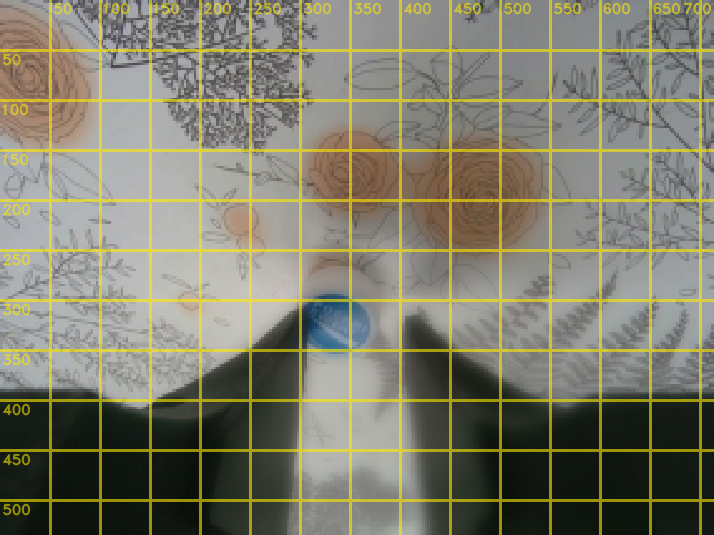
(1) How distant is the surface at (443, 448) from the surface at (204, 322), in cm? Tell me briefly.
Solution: That's roughly 12.4 cm.
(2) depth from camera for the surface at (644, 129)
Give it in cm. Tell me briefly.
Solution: The depth is 12.7 cm.
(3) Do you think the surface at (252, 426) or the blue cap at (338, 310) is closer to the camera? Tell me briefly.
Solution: The surface at (252, 426).
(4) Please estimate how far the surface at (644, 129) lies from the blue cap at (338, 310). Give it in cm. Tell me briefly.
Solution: About 10.7 cm apart.
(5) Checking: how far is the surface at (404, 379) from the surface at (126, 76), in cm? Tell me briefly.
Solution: ~14.5 cm
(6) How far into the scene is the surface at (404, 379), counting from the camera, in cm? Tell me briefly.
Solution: It's roughly 17.8 cm from the lens.
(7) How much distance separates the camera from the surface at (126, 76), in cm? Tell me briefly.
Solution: The camera is 13.3 cm from the surface at (126, 76).
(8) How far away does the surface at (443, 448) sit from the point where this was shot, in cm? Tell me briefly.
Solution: The depth is 7.7 cm.
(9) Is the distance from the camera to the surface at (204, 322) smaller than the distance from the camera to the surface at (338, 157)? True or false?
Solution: False.
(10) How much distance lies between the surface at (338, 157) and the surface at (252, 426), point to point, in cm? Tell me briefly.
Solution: About 9.0 cm apart.
